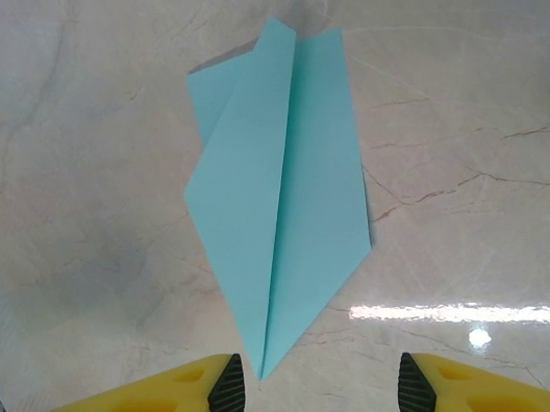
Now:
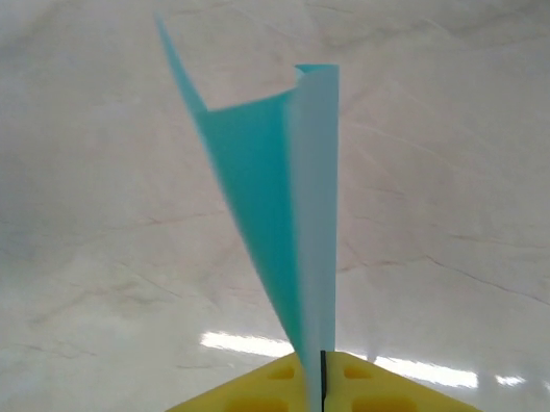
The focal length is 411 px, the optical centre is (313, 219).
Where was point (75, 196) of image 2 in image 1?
[129, 203]
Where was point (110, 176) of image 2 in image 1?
[147, 175]
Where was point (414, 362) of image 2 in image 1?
[503, 317]
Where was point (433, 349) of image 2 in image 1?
[526, 296]
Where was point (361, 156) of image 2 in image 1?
[365, 67]
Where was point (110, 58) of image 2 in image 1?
[112, 59]
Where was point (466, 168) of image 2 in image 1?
[507, 30]
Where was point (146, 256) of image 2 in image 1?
[196, 247]
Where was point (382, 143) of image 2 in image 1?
[385, 39]
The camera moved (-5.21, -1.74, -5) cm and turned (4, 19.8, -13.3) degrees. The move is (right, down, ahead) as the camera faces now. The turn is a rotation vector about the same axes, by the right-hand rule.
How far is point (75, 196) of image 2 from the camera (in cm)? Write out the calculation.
Same point in image 1: (129, 203)
Lens distortion: small
With the camera's turn undone = (129, 203) rotated by (-4, -19.8, 13.3) degrees = (-71, 159)
Shift in x = -71 - 75 = -146 px
Pixels from centre = -71 - 313 = -384 px
Depth = (focal length * move right - pixels from centre * move ahead) / shift = (411 * (-5.21) - (-384) * (-5)) / (-146) = (-2141.31 - 1920) / (-146) = -4061.31 / (-146) = 27.8 cm
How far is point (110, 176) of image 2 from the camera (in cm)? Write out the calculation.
Same point in image 1: (147, 175)
Lens distortion: small
With the camera's turn undone = (147, 175) rotated by (-4, -19.8, 13.3) degrees = (-34, 133)
Shift in x = -34 - 110 = -144 px
Pixels from centre = -34 - 313 = -347 px
Depth = (focal length * move right - pixels from centre * move ahead) / shift = (411 * (-5.21) - (-347) * (-5)) / (-144) = (-2141.31 - 1735) / (-144) = -3876.31 / (-144) = 26.9 cm
